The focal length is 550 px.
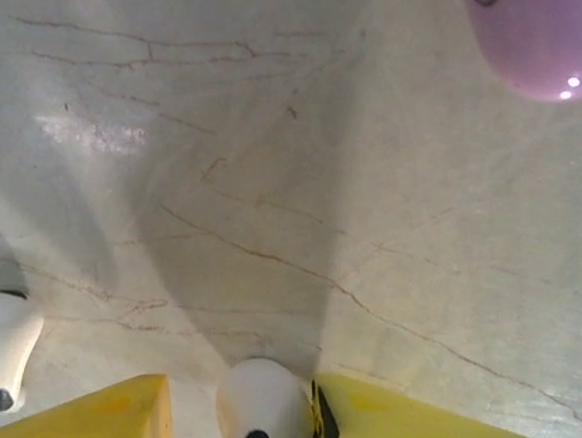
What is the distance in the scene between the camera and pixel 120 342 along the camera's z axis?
96 mm

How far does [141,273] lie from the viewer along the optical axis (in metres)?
0.09

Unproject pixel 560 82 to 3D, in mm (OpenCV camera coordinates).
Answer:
(25, -13, 53)

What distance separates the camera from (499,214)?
0.246 ft

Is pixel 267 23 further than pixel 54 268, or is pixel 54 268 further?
pixel 54 268

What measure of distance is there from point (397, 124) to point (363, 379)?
0.148 feet

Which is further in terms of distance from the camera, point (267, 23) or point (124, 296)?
point (124, 296)

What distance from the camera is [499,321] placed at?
84mm

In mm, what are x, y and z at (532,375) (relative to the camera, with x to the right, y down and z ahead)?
(36, 24, 89)

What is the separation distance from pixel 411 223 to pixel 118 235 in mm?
43

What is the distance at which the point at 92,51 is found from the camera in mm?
68

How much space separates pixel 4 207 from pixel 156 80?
0.04m

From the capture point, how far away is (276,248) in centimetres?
8.2

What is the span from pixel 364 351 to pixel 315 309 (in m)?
0.01

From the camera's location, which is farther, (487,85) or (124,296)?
(124,296)

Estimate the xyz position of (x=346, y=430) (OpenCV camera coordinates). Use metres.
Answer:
(0.007, 0.027, 0.072)

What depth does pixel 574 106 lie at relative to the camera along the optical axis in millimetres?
66

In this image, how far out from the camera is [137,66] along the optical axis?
0.07 metres

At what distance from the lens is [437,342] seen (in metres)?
0.09

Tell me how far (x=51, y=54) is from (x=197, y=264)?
1.45 inches

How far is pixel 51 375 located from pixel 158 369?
2.3 centimetres
